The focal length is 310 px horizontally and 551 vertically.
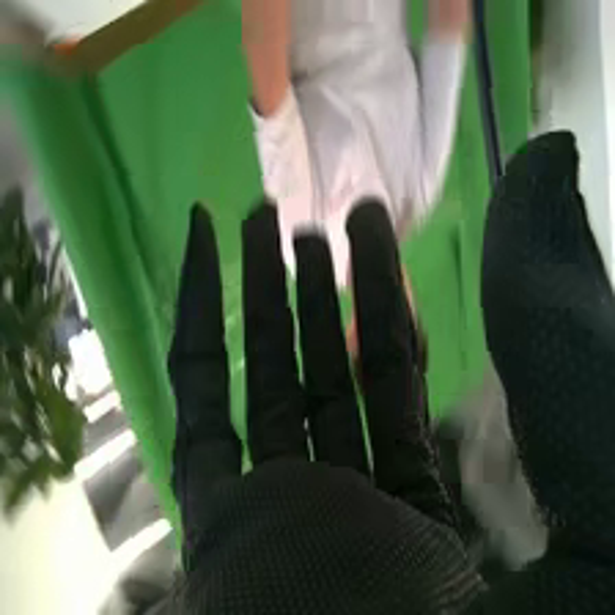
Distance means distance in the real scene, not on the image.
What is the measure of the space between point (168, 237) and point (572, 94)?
2729mm

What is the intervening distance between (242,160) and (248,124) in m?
0.08

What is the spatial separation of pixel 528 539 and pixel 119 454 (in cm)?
355.5

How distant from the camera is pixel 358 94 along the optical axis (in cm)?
73.1

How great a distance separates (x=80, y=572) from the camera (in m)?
2.47

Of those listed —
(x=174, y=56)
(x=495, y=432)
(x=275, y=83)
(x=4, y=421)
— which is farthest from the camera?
(x=495, y=432)

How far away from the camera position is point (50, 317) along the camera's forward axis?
210.4 cm

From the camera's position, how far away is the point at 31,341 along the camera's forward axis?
80.61 inches

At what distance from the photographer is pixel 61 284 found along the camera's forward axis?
2.21 meters

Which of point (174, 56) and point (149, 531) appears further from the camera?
point (149, 531)

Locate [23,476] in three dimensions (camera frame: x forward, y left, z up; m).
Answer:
(1.996, 1.860, -0.622)

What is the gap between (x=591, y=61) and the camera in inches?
82.12

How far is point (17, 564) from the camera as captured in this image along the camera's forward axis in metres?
2.04

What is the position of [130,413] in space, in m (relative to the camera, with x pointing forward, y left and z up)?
(1.267, 0.740, -0.249)

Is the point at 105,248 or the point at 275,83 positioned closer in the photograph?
the point at 275,83

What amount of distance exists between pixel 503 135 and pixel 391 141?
0.84 meters

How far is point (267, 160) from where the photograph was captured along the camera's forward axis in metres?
0.71

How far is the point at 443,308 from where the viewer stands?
4.691ft

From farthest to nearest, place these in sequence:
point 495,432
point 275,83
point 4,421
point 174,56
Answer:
1. point 495,432
2. point 4,421
3. point 174,56
4. point 275,83

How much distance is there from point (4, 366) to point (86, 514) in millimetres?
1051

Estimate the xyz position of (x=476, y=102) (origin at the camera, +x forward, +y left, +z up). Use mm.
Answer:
(1280, -689, 474)

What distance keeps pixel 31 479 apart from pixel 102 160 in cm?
160.8

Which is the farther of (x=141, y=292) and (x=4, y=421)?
(x=4, y=421)
